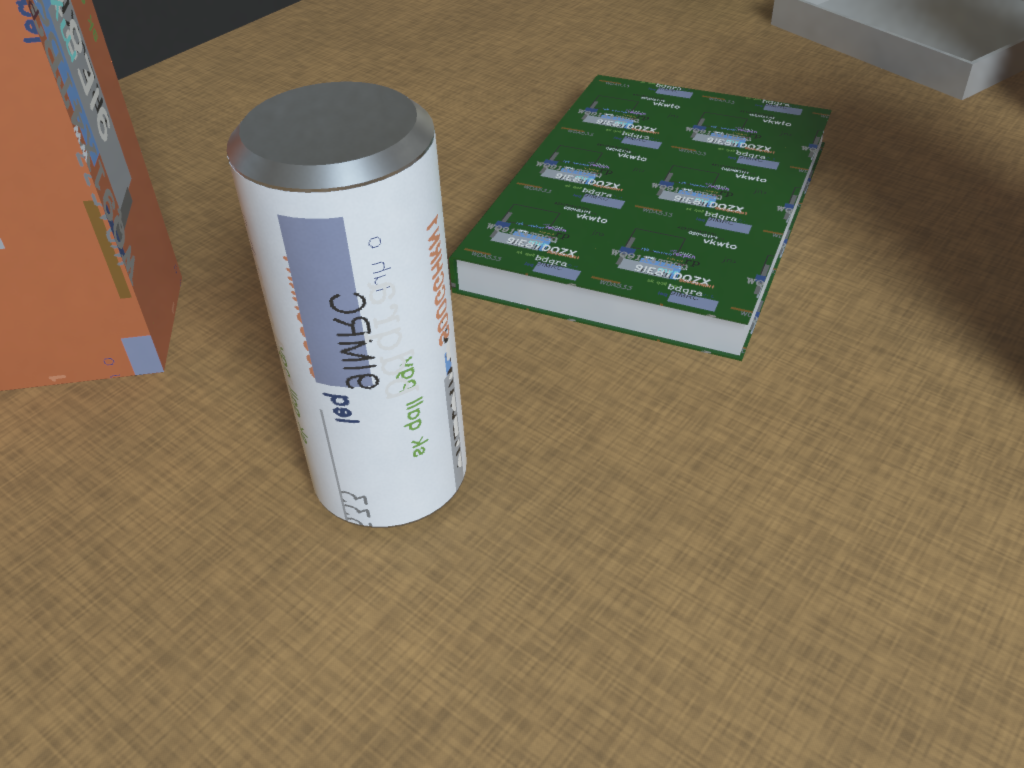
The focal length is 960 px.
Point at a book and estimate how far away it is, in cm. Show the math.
Pixel: (650, 214)
Opposite edges: (519, 172), (788, 236)
Apparent span = √((788 − 519)² + (236 − 172)²) = 277 px
Physical span ≈ 12.6 cm
Distance = focal length × physical span / apparent span = 960 × 12.6 / 277 = 43.7 cm
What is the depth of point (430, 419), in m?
0.290
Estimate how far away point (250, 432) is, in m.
0.353
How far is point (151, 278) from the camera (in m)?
0.377
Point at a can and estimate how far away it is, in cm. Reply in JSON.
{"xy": [357, 293], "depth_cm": 24.9}
